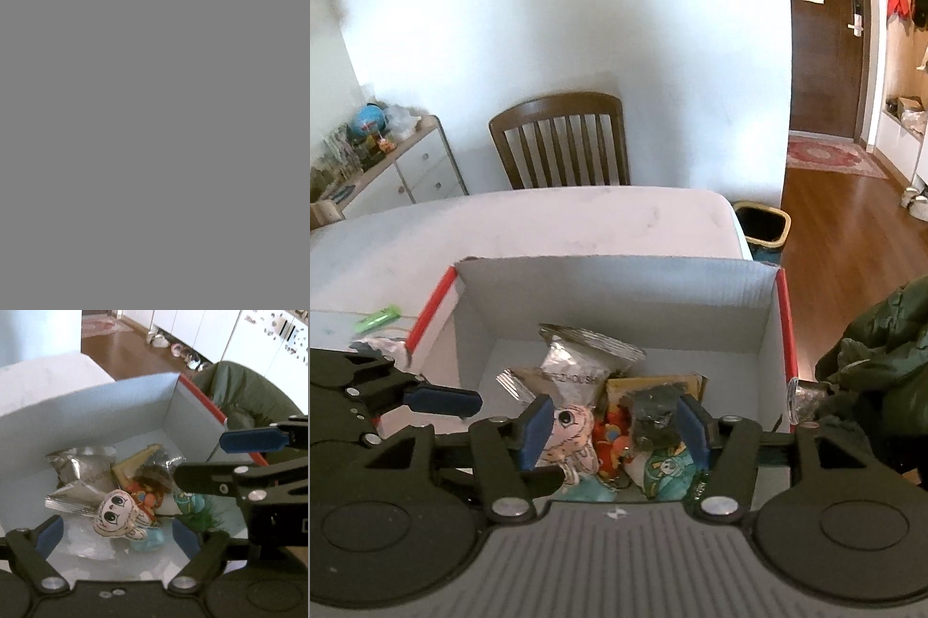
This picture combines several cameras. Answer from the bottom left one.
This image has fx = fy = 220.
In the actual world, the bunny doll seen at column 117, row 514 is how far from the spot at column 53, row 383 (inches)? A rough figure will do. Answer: 12 inches.
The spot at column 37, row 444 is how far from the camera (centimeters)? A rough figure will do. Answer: 22 centimeters.
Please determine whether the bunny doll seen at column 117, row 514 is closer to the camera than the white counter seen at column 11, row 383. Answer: Yes.
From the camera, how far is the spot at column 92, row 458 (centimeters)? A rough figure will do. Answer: 24 centimeters.
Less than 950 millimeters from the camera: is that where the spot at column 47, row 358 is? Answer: Yes.
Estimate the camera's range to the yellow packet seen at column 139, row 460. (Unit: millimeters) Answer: 258 millimeters.
